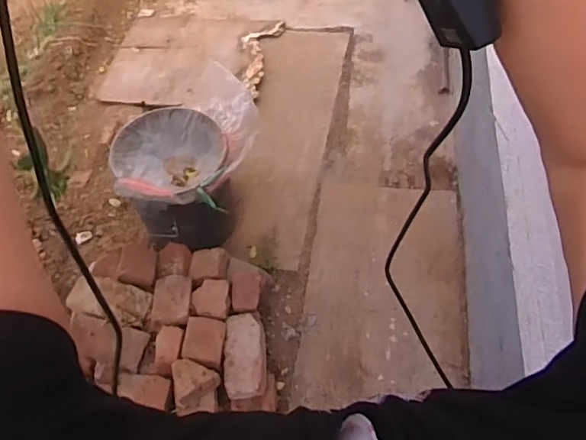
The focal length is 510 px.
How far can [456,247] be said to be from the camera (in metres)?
1.759

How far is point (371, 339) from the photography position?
1626mm

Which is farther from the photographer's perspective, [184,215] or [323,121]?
[323,121]

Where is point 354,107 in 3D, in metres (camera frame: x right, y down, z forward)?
(0.271, -0.496, 2.270)

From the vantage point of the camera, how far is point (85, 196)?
2.032 meters

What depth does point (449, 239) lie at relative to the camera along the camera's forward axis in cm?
177.6

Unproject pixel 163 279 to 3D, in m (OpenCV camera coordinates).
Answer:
(-0.413, 0.189, 1.645)

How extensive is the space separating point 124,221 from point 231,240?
439 millimetres

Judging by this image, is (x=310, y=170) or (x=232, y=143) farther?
(x=310, y=170)

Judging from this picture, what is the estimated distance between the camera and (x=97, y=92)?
7.931 ft

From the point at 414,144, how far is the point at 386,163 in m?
0.144

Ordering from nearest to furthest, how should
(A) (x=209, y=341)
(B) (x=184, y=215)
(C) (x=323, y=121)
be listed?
(A) (x=209, y=341), (B) (x=184, y=215), (C) (x=323, y=121)

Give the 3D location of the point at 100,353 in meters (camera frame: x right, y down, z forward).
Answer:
(-0.578, 0.399, 1.544)

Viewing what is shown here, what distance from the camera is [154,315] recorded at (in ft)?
5.143

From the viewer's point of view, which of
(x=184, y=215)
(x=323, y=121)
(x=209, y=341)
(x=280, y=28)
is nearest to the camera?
(x=209, y=341)

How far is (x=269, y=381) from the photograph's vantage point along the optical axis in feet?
5.016

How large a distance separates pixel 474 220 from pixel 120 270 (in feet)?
3.767

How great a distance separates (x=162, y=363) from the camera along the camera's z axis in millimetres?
1485

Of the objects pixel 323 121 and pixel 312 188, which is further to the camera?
pixel 323 121

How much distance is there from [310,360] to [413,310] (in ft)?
1.255

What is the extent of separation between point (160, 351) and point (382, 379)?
2.193 ft

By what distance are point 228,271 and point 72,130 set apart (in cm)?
116.2

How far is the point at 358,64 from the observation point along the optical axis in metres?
2.397
